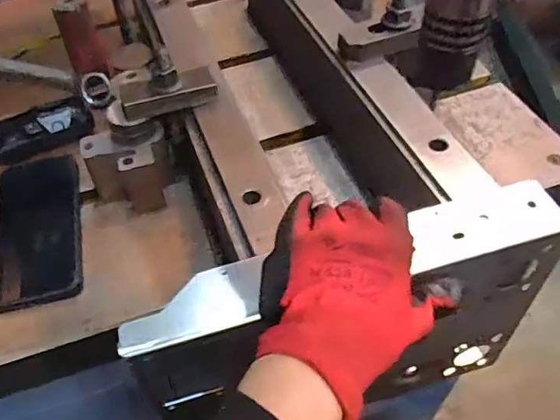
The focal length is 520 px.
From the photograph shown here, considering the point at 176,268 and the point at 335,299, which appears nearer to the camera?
the point at 335,299

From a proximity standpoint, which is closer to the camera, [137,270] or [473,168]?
[473,168]

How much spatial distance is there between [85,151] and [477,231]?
0.324 m

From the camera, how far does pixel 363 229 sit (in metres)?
0.323

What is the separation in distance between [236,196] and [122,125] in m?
0.136

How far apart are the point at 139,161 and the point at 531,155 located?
14.25 inches

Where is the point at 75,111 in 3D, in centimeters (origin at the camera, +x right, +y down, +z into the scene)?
(-22.6, -10.9, 56.6)

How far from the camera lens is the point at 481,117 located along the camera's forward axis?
1.810 feet

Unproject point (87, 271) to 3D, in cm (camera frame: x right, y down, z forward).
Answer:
(-16.8, 5.4, 43.8)

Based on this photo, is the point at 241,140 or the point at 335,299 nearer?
the point at 335,299

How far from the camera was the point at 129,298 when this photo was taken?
1.416ft

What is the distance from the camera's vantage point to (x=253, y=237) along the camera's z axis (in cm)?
36.1

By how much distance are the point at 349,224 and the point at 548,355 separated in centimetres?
107.6

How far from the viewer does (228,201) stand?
39.0 cm

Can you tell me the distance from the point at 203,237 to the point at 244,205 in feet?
0.344

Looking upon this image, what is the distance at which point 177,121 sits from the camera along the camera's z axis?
469 mm

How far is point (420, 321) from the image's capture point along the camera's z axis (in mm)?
315

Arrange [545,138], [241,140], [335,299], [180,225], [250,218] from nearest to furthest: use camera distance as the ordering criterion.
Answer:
[335,299] < [250,218] < [241,140] < [180,225] < [545,138]

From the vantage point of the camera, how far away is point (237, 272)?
0.340m

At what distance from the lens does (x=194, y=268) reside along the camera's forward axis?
17.90 inches

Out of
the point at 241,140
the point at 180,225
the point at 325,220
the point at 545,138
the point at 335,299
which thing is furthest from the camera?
the point at 545,138

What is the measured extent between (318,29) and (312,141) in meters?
0.106

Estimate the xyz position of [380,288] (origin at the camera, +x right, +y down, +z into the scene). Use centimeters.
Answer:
(5.6, 4.5, 29.6)
